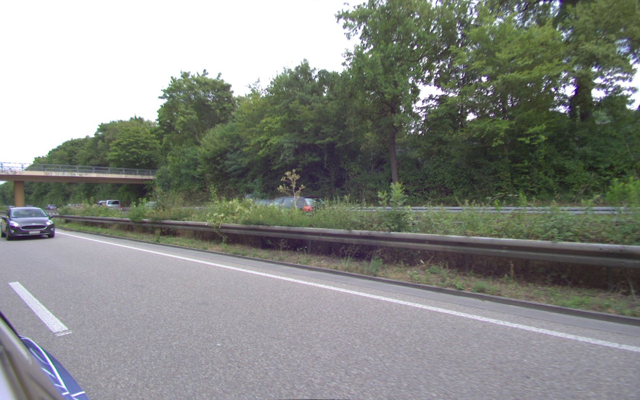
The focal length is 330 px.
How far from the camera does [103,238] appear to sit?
15.3m

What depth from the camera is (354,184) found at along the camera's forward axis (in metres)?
30.0

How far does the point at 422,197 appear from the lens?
24.6 metres

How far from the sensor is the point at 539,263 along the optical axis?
18.5ft

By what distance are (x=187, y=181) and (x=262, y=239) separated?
41.3 m

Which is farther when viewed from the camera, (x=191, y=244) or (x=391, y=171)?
(x=391, y=171)

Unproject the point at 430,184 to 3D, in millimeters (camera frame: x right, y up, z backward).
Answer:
(8395, 988, -24096)

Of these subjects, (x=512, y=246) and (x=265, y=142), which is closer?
(x=512, y=246)

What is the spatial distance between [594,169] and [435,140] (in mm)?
9333

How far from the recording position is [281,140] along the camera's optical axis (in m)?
28.6

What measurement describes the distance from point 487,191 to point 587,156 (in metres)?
5.41

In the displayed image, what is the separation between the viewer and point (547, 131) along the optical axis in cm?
1895

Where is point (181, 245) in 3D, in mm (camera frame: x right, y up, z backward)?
(-4676, -1594, -11629)

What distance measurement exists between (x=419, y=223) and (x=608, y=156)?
17.8 meters

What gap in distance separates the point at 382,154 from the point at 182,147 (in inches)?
1656

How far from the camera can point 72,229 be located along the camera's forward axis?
21040 millimetres

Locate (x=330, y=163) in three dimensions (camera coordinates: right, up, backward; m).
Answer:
(1.35, 3.10, -29.93)

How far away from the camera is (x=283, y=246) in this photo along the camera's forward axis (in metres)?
9.82

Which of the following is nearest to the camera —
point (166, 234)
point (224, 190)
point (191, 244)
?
point (191, 244)

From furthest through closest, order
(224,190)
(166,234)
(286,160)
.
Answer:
(224,190)
(286,160)
(166,234)

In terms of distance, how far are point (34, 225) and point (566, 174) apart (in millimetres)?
29372

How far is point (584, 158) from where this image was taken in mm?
20108

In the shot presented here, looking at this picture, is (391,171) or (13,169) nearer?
(391,171)
